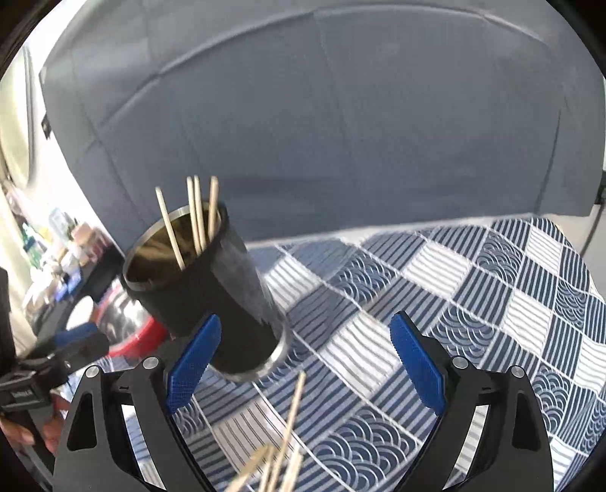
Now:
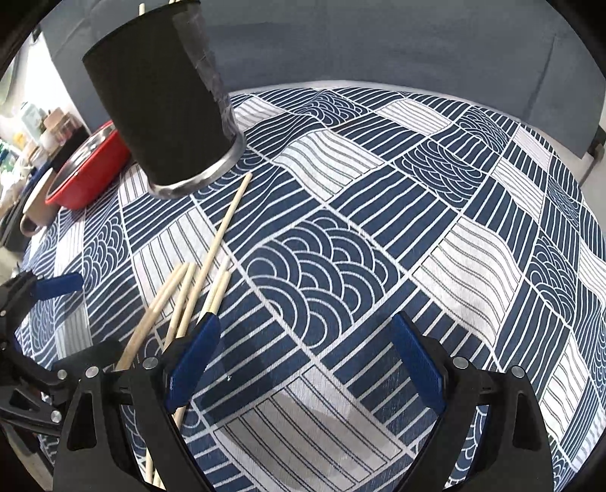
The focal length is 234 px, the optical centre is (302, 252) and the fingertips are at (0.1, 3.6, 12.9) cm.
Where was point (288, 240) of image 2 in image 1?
[342, 432]
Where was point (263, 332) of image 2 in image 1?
[329, 487]
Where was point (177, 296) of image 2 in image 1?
[264, 467]
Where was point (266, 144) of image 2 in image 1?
[311, 333]
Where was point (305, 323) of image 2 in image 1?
[355, 480]
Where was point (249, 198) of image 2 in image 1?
[306, 395]
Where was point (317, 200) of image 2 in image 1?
[360, 398]
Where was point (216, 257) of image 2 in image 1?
[289, 442]
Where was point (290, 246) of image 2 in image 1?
[343, 436]
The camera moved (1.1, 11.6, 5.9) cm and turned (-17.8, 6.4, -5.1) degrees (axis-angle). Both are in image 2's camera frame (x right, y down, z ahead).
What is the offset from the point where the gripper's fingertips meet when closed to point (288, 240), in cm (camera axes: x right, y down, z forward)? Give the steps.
In image 1: (342, 432)
Lens distortion: too large to triangulate
Estimated depth ≈ 15.1 cm
Right of the camera = (x − centre x) × depth / focal length = (288 − 302) × 15.1 / 234 = -0.9 cm
Down from the camera = (y − centre y) × depth / focal length = (240 − 252) × 15.1 / 234 = -0.8 cm
From the fingertips = (right, down, depth) − fingertips = (-0.9, -0.8, 15.1) − (0.1, 3.6, 12.9) = (-1.0, -4.4, 2.2) cm
If I closed now, would that point be between the fingertips? no
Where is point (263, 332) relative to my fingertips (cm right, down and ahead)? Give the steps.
In image 1: (329, 487)
Lens distortion: too large to triangulate
Estimated depth ≈ 12.3 cm
Right of the camera ≈ -2.1 cm
Down from the camera ≈ 4.5 cm
From the fingertips = (right, down, depth) − fingertips = (-2.1, 4.5, 12.3) − (0.1, 3.6, 12.9) = (-2.2, 0.9, -0.6) cm
If I closed now, would that point be between the fingertips? maybe
